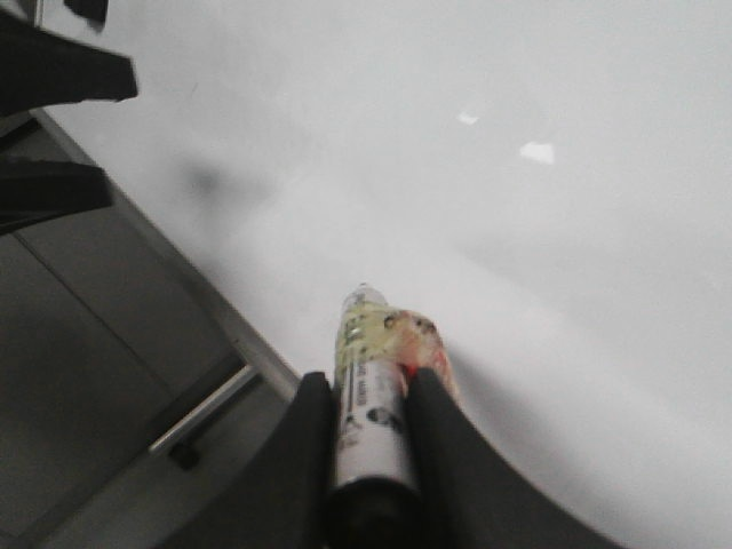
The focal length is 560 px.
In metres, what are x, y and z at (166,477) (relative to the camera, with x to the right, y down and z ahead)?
(-0.487, 0.512, 1.346)

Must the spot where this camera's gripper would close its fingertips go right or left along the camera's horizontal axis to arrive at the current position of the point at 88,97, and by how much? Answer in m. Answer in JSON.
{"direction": "left", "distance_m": 0.136}

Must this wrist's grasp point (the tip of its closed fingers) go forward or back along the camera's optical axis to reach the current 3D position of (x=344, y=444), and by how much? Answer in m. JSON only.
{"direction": "back", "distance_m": 0.025}

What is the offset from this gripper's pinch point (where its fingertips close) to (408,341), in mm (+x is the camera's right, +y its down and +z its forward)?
(9, -13, 17)

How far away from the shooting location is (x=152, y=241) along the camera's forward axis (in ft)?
1.625

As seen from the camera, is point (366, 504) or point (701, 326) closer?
point (366, 504)

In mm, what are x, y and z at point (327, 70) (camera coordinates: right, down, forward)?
(-25, -113, 332)

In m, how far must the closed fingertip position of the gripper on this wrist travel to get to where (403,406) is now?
0.014

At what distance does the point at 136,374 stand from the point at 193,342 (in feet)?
0.447

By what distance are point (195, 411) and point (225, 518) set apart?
4.595 ft

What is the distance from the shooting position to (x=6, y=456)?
115.9 centimetres

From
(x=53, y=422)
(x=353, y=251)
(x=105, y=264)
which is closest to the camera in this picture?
(x=353, y=251)

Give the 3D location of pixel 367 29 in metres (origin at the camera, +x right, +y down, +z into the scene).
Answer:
(-0.002, -0.127, 0.307)

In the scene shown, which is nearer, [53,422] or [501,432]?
[501,432]

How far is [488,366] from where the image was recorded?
254mm

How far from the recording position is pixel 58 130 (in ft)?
2.175

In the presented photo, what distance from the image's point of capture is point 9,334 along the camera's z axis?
105.2 centimetres

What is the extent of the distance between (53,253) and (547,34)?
1.029 metres

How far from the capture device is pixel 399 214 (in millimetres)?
293

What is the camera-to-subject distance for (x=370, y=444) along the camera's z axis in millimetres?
90

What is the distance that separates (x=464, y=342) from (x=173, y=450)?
1269 millimetres

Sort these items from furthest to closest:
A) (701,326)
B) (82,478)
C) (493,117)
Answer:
(82,478)
(493,117)
(701,326)

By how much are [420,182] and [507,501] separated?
0.737ft

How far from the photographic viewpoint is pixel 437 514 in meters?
0.076

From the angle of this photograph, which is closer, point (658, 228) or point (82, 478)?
point (658, 228)

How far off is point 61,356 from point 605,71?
1183 millimetres

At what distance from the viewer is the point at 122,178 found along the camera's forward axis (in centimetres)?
55.2
